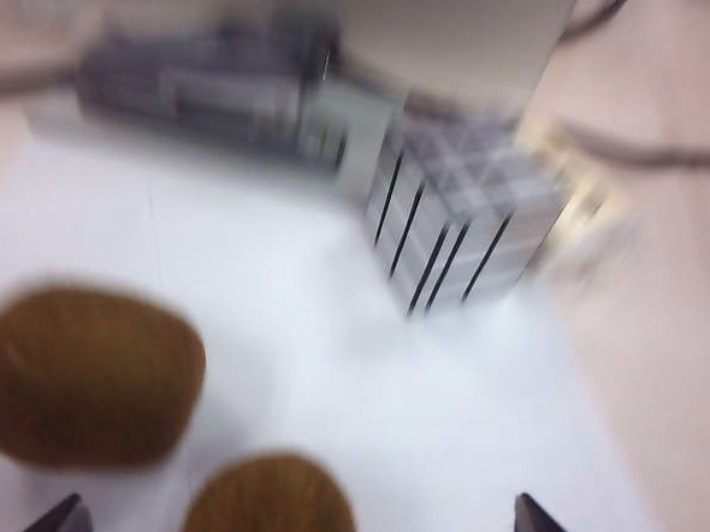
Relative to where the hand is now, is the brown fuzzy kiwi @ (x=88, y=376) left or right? left
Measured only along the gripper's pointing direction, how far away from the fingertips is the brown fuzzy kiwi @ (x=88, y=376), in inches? 2.3 inches
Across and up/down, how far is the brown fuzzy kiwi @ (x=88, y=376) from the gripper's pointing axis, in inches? left by 2.7 inches, down by 0.9 inches
